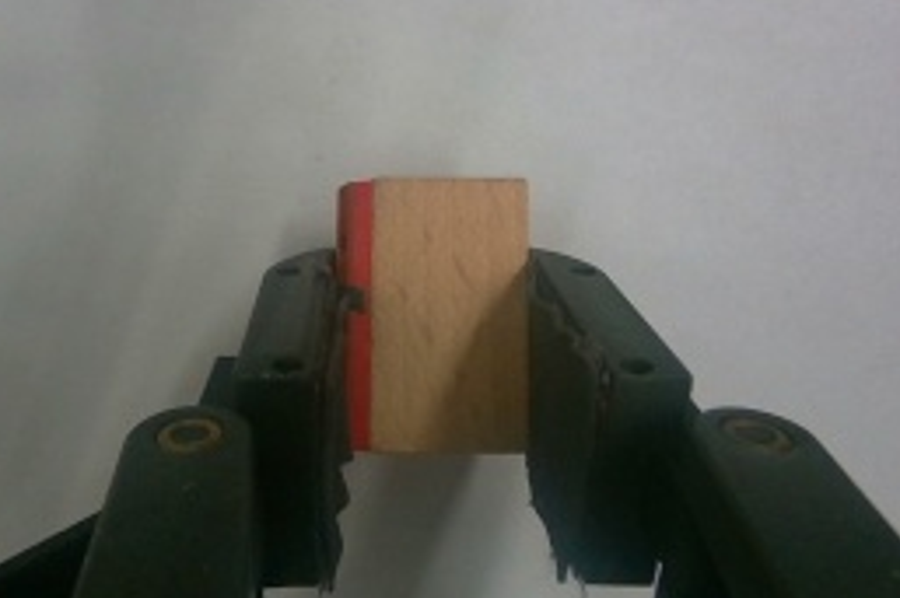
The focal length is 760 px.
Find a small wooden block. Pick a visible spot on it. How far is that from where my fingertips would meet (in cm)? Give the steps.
Where the fingertips would meet: at (422, 341), depth ≈ 11.4 cm
Small wooden block: at (439, 312), depth ≈ 8.6 cm
Forward = object depth − fingertip depth = 8.6 − 11.4 = -2.8 cm
Right of the fingertips ≈ 0.0 cm
Down from the fingertips ≈ -0.5 cm
Total distance = √(forward² + right² + down²) = √((-2.8)² + 0.0² + (-0.5)²) = 2.8 cm
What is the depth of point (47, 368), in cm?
12.5
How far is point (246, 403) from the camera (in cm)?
7.2
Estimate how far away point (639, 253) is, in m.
0.13
